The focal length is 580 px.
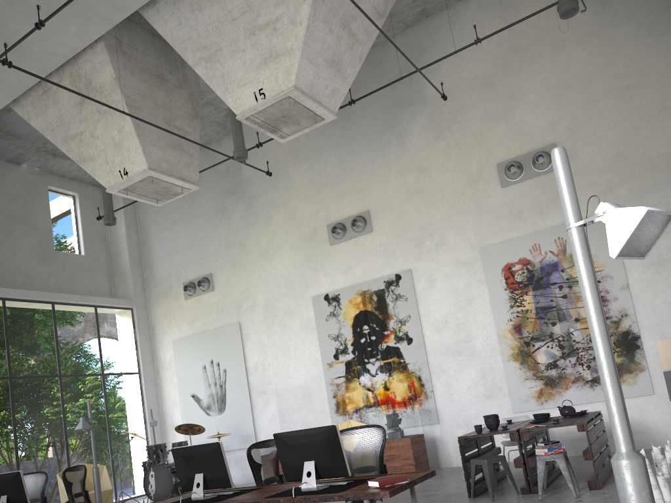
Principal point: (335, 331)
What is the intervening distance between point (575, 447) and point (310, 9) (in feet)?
25.8

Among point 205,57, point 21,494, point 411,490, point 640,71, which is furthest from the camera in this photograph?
point 640,71

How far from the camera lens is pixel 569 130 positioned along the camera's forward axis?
979 cm

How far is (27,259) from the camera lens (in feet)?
45.6

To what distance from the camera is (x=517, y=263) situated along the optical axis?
1015 cm

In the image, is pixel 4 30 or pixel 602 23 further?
pixel 602 23

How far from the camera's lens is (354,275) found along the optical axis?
11882mm

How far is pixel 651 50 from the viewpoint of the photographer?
919 centimetres

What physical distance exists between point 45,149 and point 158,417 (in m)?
7.15

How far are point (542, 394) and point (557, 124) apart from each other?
4.66 m

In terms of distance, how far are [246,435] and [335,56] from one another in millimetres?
8671

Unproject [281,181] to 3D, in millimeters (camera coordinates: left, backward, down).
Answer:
(1216, -12948, -3386)

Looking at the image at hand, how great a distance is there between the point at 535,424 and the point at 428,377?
387cm

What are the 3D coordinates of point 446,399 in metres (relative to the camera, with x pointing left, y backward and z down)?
(-2.08, -10.78, 1.27)

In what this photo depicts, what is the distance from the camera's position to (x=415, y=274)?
11.2 meters

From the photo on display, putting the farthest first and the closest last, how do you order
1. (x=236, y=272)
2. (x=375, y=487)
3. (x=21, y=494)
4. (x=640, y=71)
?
(x=236, y=272) → (x=640, y=71) → (x=21, y=494) → (x=375, y=487)

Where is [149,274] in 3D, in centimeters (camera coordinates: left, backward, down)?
(510, -1576, -157)

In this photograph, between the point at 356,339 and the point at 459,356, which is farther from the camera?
the point at 356,339

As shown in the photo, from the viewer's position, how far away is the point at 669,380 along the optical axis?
834 cm

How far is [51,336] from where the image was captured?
32226mm

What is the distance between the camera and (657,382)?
9.00m

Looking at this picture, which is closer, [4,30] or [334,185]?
[4,30]

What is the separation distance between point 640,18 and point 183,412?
499 inches
